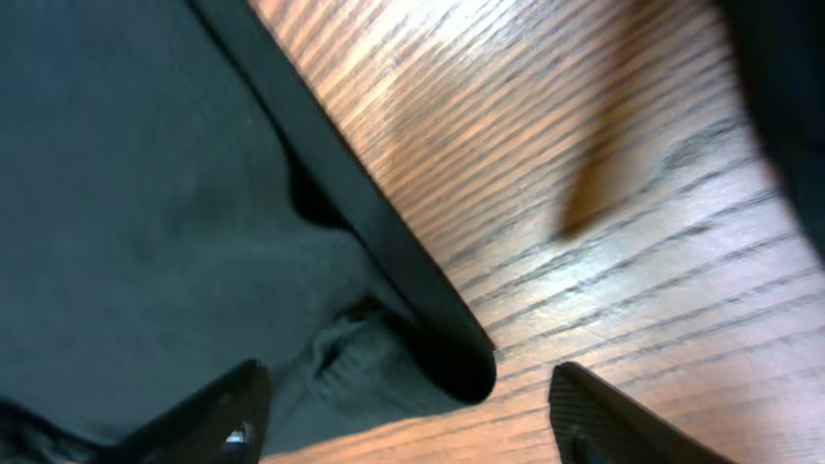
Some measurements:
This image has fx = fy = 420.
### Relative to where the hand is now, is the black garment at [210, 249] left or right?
Left

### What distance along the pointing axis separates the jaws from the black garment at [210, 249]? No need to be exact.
3 inches

